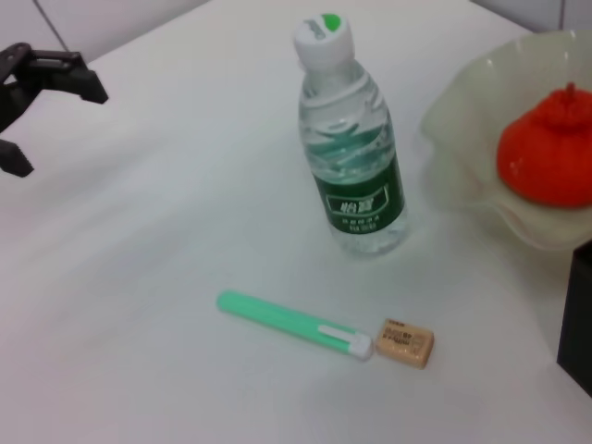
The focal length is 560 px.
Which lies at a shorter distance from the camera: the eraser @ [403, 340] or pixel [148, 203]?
That's the eraser @ [403, 340].

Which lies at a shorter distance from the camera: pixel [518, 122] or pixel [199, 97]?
That's pixel [518, 122].

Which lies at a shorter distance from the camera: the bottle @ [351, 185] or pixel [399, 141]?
That's the bottle @ [351, 185].

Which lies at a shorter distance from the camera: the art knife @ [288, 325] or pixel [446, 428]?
That's pixel [446, 428].

